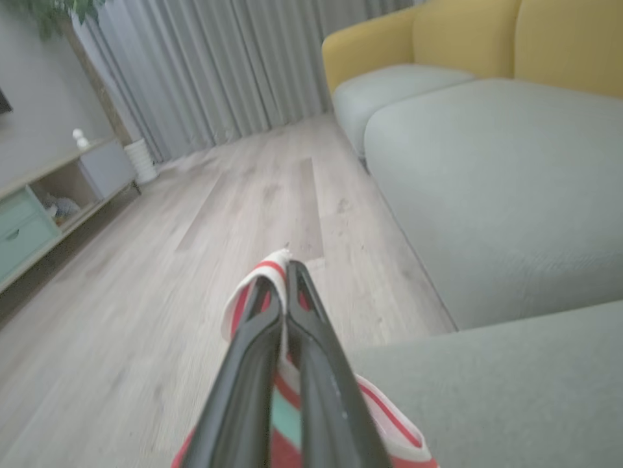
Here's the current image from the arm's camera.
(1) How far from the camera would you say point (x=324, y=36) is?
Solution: 10.2 ft.
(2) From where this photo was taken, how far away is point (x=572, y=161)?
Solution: 1.9 ft.
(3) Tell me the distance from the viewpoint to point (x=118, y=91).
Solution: 10.5 ft.
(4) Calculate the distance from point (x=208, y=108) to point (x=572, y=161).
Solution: 11.2 ft.
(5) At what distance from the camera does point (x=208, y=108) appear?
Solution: 11.0 ft.
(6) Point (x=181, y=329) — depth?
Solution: 3.3 ft.
